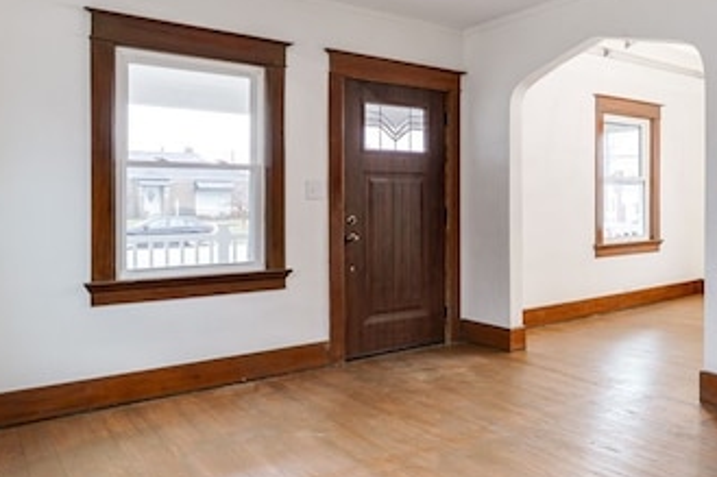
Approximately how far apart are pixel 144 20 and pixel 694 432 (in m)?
3.92

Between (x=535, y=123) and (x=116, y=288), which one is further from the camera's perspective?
(x=535, y=123)

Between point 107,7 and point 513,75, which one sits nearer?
point 107,7

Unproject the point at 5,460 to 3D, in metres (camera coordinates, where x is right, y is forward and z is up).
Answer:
(-1.59, 3.54, -1.02)

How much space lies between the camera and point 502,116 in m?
5.11

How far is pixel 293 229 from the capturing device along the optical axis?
481 cm

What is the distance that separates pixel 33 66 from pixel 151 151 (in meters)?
0.74

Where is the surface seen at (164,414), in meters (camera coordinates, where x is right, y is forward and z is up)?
(-1.04, 4.08, -0.98)

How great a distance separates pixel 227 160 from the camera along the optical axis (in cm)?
458

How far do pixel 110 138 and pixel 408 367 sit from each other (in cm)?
244

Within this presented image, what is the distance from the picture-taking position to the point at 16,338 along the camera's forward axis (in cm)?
405

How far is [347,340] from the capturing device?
5.10 metres

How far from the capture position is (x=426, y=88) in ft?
17.5

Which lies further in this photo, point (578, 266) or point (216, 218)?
point (578, 266)

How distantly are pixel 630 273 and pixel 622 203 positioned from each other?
0.76 metres

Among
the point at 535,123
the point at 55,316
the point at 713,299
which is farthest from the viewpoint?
the point at 535,123

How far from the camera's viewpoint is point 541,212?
19.8 feet

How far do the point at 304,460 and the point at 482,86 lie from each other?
130 inches

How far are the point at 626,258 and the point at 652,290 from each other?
0.60 m

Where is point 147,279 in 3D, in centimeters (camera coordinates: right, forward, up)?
(-122, 434, -24)

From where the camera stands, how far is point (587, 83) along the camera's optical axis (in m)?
6.25

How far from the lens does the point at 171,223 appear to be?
14.6 ft

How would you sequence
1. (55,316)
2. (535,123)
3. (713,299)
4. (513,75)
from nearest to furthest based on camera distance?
(713,299) < (55,316) < (513,75) < (535,123)
